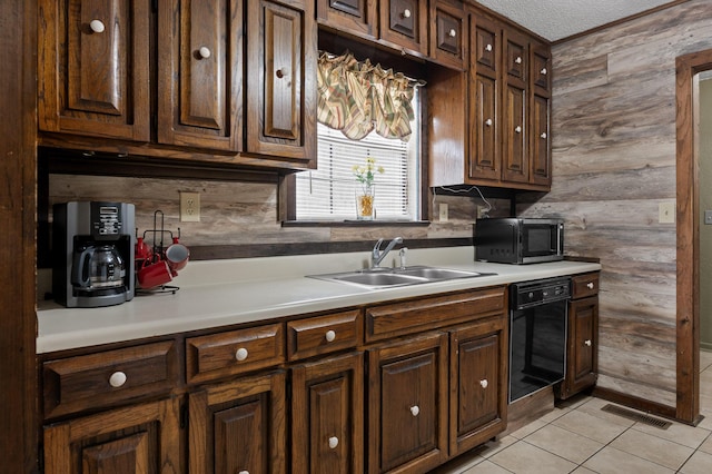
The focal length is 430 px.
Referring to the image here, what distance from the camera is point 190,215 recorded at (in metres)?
1.82

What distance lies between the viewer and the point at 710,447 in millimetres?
2203

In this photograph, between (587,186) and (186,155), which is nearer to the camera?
(186,155)

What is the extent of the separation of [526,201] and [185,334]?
9.17 ft

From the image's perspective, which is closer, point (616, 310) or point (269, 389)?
point (269, 389)

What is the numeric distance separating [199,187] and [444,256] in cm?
160

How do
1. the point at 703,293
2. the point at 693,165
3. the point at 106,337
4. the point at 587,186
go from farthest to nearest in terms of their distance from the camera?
the point at 703,293 > the point at 587,186 > the point at 693,165 > the point at 106,337

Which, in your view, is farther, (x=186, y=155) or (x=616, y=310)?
(x=616, y=310)

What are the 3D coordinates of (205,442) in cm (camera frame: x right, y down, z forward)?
(-44, 59, 124)

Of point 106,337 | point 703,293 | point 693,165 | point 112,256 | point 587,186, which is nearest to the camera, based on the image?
point 106,337

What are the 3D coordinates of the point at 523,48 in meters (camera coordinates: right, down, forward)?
(1.11, -1.24, 2.83)

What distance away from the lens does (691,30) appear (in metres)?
2.47

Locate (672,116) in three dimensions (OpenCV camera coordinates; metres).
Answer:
(1.88, -0.72, 2.54)

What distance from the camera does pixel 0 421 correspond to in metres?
0.62

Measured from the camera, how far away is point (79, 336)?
3.39 feet

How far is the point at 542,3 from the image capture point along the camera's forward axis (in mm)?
2502

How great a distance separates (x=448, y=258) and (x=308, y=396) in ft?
5.28

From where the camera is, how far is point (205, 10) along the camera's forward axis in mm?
1503

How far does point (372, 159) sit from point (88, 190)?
1.48m

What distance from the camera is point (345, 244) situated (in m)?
2.33

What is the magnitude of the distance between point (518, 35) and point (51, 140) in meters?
2.69

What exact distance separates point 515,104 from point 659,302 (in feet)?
4.97

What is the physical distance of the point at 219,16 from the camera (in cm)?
154
